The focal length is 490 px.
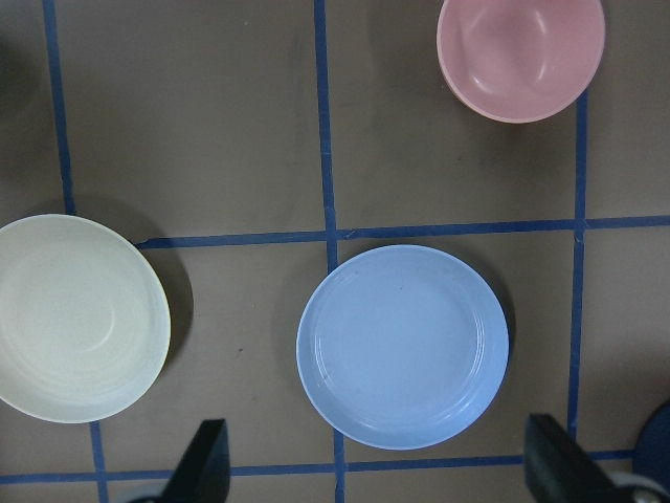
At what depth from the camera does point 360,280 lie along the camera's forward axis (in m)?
0.47

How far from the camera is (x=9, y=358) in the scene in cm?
47.5

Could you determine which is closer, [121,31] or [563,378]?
[121,31]

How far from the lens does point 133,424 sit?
49.6cm

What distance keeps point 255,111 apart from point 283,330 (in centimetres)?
21.1

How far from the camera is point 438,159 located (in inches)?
18.06

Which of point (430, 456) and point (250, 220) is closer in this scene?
point (250, 220)

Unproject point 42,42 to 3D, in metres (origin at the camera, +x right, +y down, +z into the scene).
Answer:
(-0.270, -0.192, 0.444)

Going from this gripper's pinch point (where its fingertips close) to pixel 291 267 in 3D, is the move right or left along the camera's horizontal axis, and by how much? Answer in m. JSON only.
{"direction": "left", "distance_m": 0.056}

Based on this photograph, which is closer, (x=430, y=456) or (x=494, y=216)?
(x=494, y=216)

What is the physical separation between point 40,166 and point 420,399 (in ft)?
1.42

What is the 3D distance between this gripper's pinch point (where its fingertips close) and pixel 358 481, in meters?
0.39

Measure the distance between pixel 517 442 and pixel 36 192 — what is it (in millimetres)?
537

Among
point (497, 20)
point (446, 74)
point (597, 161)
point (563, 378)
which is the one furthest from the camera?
point (563, 378)

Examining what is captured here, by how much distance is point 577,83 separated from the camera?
0.41 m

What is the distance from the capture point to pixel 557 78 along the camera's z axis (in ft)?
1.39

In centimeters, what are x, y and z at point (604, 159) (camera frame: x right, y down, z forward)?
(25.2, -8.6, 45.8)

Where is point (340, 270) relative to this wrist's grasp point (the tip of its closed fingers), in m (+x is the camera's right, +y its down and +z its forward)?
(-0.008, -0.040, 0.294)

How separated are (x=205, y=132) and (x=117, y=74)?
9.5cm

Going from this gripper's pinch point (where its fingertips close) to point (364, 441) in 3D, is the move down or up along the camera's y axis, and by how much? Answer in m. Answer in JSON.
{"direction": "down", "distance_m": 0.130}

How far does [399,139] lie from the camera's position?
0.46 metres

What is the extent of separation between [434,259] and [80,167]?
34.6 cm

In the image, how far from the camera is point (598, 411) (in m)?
0.49

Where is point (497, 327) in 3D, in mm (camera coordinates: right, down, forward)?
(153, 72, 465)

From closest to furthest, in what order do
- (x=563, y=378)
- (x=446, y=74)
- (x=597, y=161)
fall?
(x=446, y=74) < (x=597, y=161) < (x=563, y=378)

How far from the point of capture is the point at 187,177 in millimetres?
461

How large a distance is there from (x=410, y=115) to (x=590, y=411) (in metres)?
0.35
